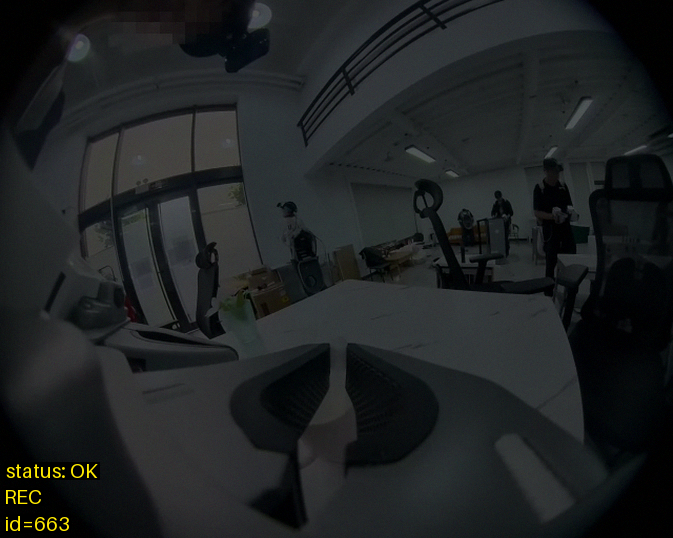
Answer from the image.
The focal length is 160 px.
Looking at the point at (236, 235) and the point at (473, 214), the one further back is the point at (473, 214).
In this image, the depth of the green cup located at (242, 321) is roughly 0.4 m.
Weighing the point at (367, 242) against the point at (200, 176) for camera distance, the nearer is the point at (200, 176).
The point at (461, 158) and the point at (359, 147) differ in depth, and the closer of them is the point at (359, 147).
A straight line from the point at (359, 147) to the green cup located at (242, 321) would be 3.4 m long.
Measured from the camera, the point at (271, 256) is 2.8 m away.
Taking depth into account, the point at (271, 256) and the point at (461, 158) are 5.4 m apart.
